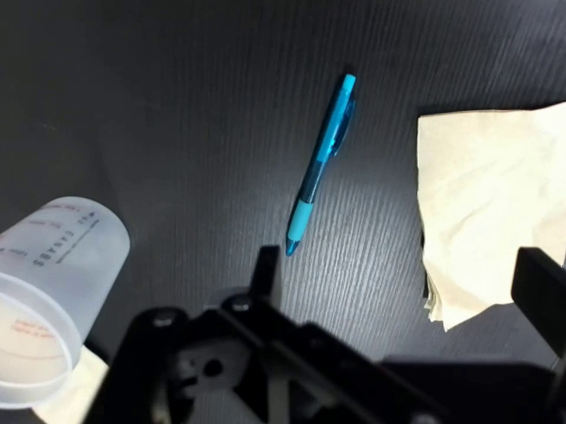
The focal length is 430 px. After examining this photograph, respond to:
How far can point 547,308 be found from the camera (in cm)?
13.1

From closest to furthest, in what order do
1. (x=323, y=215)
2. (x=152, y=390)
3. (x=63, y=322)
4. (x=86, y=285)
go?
(x=152, y=390) → (x=63, y=322) → (x=86, y=285) → (x=323, y=215)

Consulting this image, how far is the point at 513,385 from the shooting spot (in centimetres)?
8.5

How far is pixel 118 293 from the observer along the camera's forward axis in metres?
0.367

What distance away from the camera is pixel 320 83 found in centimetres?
26.6

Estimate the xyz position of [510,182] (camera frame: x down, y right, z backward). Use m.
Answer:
(-0.020, 0.156, -0.286)

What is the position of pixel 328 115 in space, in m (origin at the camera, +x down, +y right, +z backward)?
(-0.061, 0.029, -0.274)

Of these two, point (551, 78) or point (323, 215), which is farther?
point (323, 215)

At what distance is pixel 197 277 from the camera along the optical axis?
35.2 centimetres

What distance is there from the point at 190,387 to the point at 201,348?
0.037ft

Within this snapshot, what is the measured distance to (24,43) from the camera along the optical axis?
0.889ft

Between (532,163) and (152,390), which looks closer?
(152,390)

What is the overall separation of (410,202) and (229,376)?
0.718 ft

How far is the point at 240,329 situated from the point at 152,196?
0.229m

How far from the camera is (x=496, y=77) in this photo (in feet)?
0.834

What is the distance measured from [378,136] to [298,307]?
6.29 inches

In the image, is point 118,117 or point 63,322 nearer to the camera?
point 63,322

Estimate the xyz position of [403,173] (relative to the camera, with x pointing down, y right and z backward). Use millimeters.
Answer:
(-27, 83, -292)

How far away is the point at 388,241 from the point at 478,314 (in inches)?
4.24

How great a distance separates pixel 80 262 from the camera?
0.890ft

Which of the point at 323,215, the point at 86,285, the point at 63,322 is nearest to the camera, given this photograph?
the point at 63,322

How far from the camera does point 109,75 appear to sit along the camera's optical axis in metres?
0.275
